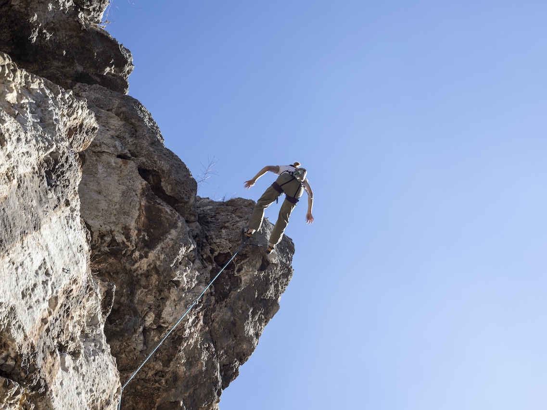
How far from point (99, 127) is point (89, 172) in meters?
0.95

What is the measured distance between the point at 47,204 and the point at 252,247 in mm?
4641

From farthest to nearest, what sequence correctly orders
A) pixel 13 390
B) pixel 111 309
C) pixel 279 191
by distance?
pixel 279 191, pixel 111 309, pixel 13 390

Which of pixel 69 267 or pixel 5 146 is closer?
pixel 5 146

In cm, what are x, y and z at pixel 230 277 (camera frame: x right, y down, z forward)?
(-71, 119, 893)

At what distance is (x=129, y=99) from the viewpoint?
30.7 feet

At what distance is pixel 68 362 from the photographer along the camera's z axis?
5.04 metres

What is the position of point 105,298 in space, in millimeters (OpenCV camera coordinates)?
(-1983, 1102, 6472)

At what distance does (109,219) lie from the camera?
7.64 m

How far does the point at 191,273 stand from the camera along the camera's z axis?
8097 mm

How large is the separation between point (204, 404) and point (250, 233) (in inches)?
111

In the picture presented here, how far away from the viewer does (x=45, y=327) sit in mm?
4811

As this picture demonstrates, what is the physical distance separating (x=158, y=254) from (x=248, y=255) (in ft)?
6.20

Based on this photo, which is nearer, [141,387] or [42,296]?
[42,296]

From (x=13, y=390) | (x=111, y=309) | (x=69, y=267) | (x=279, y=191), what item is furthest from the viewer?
(x=279, y=191)

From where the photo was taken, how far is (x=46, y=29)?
8858mm

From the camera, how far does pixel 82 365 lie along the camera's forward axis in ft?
17.2

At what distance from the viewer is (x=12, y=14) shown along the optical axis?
8.27 meters

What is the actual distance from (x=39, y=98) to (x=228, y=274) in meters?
4.51

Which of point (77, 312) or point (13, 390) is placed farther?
point (77, 312)

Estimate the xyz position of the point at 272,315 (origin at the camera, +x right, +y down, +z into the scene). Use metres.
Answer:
(-0.02, 1.93, 9.56)

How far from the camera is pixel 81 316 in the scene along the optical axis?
551 centimetres

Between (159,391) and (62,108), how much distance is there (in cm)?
419
